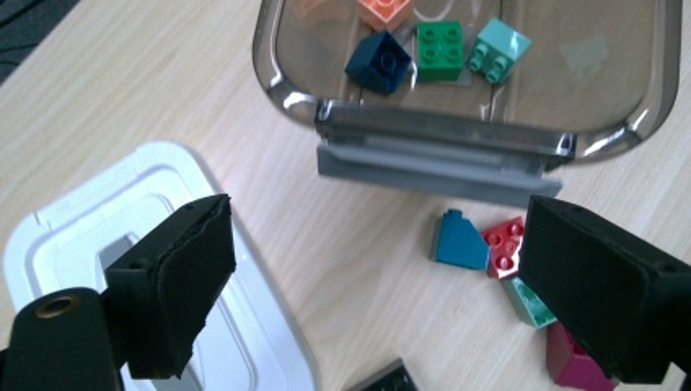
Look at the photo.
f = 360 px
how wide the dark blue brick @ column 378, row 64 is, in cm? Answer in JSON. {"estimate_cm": 4}
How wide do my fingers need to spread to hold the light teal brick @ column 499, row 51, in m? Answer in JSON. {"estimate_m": 0.03}
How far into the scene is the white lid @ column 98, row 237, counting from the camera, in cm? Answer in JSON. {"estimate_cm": 27}
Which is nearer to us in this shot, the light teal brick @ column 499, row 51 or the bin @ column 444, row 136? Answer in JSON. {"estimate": "bin"}
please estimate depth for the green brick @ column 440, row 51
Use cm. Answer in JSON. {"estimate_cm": 26}
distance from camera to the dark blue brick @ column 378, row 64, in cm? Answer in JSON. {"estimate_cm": 26}
